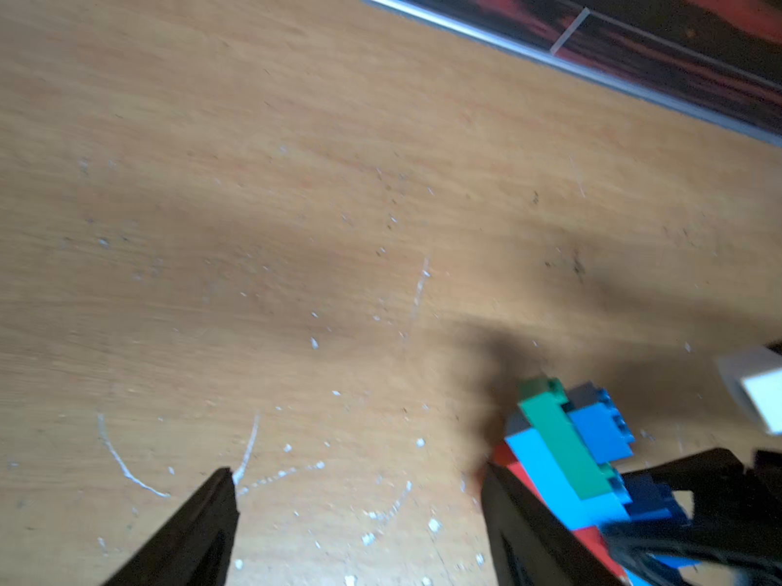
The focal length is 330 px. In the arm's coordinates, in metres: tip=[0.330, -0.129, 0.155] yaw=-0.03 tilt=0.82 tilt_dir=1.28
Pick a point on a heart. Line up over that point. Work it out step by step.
Heart: at (559, 456)
Going straight down, the gripper lands at: (297, 439)
Offset right in the picture ≈ 0.143 m
Offset up in the picture ≈ -0.007 m
Picture right, in the arm's axes = (cos(yaw), sin(yaw)) = (cos(-0.03), sin(-0.03)) = (1.000, -0.030)
Picture up, in the arm's axes = (-sin(yaw), cos(yaw)) = (0.030, 1.000)
Move = offset right · picture right + offset up · picture up = 0.143 · (1.000, -0.030) + (-0.007) · (0.030, 1.000) = (0.143, -0.011) m
New position = tip + move = (0.330, -0.129) + (0.143, -0.011) = (0.473, -0.140) m
Distance to move = √(0.143² + (-0.011)²) = 0.143 m
Lined up before moving (within 0.02 m)? 0.143 ≥ 0.02, so no
